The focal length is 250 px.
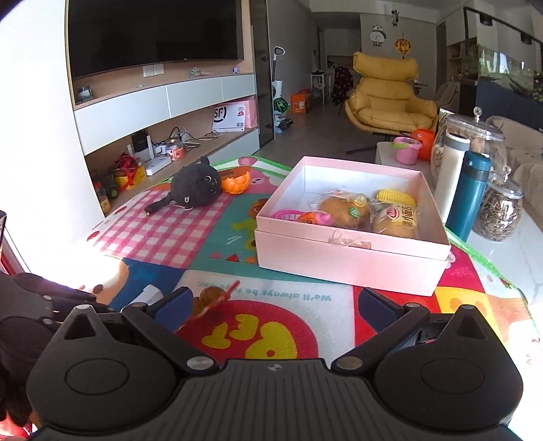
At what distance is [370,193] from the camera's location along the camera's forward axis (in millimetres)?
386

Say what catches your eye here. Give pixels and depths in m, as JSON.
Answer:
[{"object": "open pink box", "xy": [350, 258], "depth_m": 0.236}, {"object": "colourful mat", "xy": [272, 336], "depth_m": 0.212}, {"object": "teal bottle", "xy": [470, 193], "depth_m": 0.382}, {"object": "white bottle", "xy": [450, 170], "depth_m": 0.476}]

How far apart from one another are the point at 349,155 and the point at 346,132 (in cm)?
85.0

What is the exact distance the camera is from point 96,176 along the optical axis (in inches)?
40.06

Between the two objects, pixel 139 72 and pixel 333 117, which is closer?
pixel 139 72

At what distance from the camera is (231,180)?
42.1 centimetres

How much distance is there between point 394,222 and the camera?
0.26 metres

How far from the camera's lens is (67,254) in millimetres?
315

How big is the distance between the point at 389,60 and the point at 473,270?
7.888 ft

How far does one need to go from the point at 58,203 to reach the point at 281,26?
12.196 feet

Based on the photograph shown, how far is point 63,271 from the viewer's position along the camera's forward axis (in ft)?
0.92

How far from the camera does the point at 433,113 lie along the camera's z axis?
1.48 meters

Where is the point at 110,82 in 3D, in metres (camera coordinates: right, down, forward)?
(-0.818, -0.731, 0.904)

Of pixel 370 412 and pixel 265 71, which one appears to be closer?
pixel 370 412

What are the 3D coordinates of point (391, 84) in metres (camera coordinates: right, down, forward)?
(1.081, -1.334, 1.881)

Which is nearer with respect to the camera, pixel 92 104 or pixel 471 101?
pixel 92 104

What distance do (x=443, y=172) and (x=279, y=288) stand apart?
0.51 m

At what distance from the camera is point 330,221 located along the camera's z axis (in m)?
0.25
